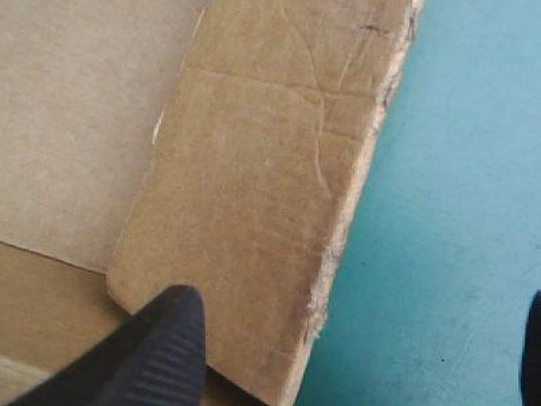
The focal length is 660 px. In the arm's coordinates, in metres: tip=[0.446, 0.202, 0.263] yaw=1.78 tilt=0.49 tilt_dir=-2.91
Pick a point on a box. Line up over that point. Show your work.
Box: at (141, 132)
Going straight down, the gripper lands at: (361, 284)
Error right in the picture ≈ -0.101 m
Error up in the picture ≈ 0.067 m
Picture right, in the arm's axes = (cos(yaw), sin(yaw)) = (cos(1.78), sin(1.78)) = (-0.208, 0.978)
Picture up, in the arm's axes = (-sin(yaw), cos(yaw)) = (-0.978, -0.208)
Move = error right · picture right + error up · picture up = -0.101 · (-0.208, 0.978) + 0.067 · (-0.978, -0.208) = (-0.045, -0.113) m
Goal = tip + move = (0.446, 0.202) + (-0.045, -0.113) = (0.401, 0.089) m
Length of the move = √((-0.045)² + (-0.113)²) = 0.122 m
Lined up before moving (within 0.02 m)? 0.122 ≥ 0.02, so no
